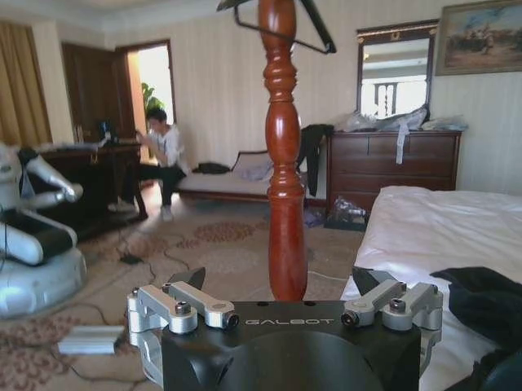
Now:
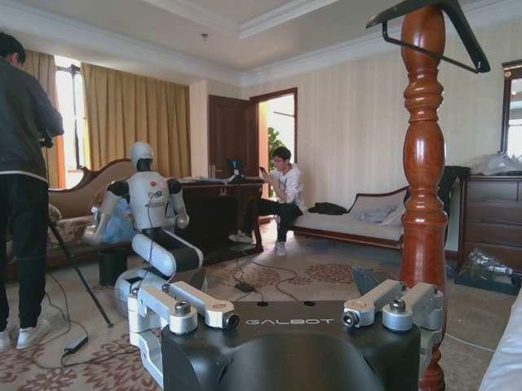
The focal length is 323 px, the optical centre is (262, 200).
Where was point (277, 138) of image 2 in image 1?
[153, 95]
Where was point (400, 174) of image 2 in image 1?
hidden
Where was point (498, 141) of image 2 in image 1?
[355, 100]
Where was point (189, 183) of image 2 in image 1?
[49, 153]
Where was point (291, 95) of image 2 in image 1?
[164, 47]
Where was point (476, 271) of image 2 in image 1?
[340, 215]
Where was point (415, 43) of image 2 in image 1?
[270, 25]
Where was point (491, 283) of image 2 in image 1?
[350, 224]
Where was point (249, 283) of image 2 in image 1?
[135, 254]
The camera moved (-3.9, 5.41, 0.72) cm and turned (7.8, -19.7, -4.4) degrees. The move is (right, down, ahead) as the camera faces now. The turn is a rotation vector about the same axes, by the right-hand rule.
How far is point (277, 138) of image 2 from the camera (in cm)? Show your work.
Same point in image 1: (153, 95)
Lens distortion: small
With the camera's turn undone = (153, 95) rotated by (-7.8, 19.7, 4.4) degrees = (276, 143)
Shift in y = 143 − 138 = 5 px, too small to triangulate
Estimated depth ≈ 529.7 cm
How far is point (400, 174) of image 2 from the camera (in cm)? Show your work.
Same point in image 1: hidden, so can't triangulate
Estimated depth ≈ 363.3 cm
